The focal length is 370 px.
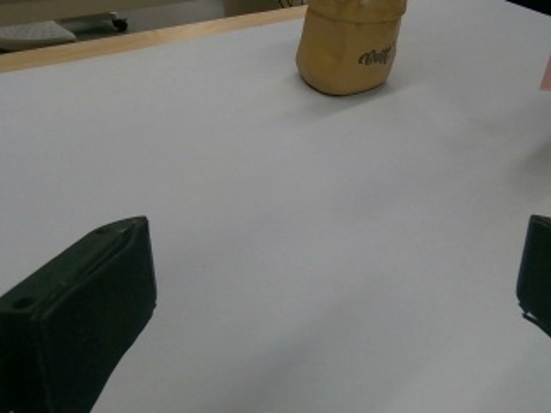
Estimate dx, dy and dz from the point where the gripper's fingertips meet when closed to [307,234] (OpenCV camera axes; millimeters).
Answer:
(1, 9, 89)

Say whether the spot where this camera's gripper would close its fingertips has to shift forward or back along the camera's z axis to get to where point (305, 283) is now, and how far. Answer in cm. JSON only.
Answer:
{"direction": "forward", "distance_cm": 6.8}

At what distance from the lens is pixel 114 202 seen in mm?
214

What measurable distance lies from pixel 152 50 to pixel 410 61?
0.26m

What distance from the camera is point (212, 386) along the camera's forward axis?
0.14 m

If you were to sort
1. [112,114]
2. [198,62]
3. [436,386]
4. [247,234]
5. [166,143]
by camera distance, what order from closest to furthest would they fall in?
1. [436,386]
2. [247,234]
3. [166,143]
4. [112,114]
5. [198,62]

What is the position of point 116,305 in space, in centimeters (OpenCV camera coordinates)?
(-3.1, 1.9, 7.5)

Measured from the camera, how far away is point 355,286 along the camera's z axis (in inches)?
7.02

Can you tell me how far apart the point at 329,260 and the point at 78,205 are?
0.463 feet

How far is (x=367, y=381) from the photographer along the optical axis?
14.6 centimetres

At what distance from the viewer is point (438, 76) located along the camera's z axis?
0.35m

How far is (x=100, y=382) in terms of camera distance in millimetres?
70

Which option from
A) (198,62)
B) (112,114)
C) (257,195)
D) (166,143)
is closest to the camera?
(257,195)

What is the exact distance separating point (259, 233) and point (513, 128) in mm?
231

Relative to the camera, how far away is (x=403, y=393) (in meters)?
0.14

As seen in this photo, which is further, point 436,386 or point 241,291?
point 241,291

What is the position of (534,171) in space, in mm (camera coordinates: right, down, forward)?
(180, -25, 248)

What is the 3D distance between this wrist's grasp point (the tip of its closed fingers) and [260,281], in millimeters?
77

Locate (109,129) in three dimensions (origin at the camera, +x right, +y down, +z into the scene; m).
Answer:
(-0.115, -0.053, 0.264)

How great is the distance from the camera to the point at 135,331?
81mm

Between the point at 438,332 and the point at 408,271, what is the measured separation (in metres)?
0.03

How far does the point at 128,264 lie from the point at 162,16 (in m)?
2.22

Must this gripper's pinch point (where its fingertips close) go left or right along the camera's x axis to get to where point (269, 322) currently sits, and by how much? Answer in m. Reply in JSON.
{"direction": "left", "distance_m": 0.019}

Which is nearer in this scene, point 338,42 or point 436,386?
point 436,386

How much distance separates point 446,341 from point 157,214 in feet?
0.52

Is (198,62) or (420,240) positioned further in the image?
(198,62)

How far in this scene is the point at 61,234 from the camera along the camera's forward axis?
0.20 meters
